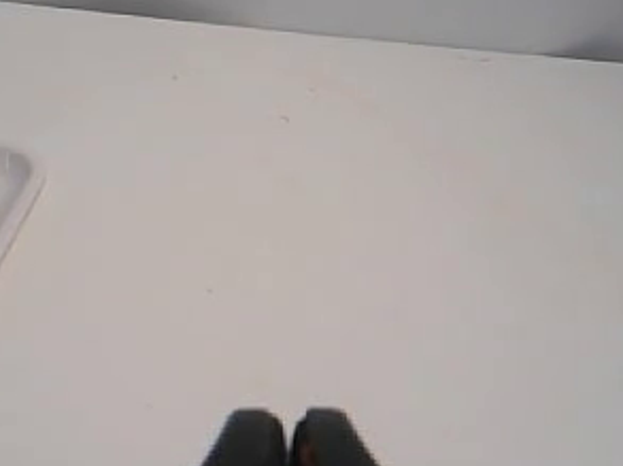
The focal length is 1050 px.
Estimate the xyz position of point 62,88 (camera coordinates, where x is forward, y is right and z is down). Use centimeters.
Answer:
(59.9, -14.3, -8.3)

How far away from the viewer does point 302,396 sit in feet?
1.306

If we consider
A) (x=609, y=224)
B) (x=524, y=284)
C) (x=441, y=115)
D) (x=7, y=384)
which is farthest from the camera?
(x=441, y=115)

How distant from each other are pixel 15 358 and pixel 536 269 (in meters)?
0.240

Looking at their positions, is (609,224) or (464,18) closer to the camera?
(609,224)

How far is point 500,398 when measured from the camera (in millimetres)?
411

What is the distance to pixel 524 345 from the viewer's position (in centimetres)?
44.1

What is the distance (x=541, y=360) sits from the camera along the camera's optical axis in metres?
0.434

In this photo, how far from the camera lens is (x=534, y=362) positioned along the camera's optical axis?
433mm

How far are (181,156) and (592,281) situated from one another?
0.215 meters

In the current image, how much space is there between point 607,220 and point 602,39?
0.221m

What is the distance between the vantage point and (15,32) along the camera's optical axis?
0.659m

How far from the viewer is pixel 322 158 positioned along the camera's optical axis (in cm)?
56.2

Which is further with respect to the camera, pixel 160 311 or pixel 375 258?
pixel 375 258

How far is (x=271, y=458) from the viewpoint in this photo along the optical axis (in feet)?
0.335

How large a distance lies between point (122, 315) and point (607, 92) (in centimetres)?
38.5

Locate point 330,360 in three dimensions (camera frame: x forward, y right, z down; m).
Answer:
(0.418, 0.008, 0.051)

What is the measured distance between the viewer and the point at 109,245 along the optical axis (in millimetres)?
470

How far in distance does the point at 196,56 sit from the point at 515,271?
0.269 metres

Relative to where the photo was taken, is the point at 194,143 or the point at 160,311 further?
the point at 194,143

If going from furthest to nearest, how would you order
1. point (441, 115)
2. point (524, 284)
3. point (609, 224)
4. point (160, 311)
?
point (441, 115), point (609, 224), point (524, 284), point (160, 311)

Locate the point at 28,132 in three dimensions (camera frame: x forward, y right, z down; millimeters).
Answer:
(551, -150, -53)

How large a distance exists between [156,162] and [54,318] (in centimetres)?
13.8
